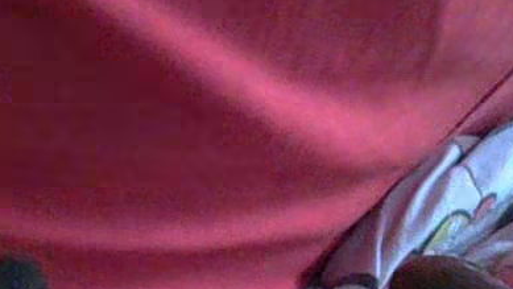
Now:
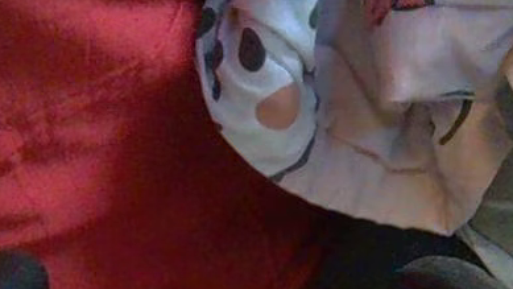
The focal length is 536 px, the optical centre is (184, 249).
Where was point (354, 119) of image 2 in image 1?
out of view
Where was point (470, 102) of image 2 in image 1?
out of view
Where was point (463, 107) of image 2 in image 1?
out of view
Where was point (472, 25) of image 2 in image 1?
out of view
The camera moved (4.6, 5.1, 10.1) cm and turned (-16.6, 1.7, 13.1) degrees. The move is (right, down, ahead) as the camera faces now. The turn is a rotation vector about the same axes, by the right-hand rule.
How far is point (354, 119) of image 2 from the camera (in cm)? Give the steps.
Same point in image 1: out of view, so can't triangulate
Estimated depth ≈ 29.8 cm
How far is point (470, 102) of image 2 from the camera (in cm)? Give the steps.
Same point in image 1: out of view, so can't triangulate
Estimated depth ≈ 27.1 cm
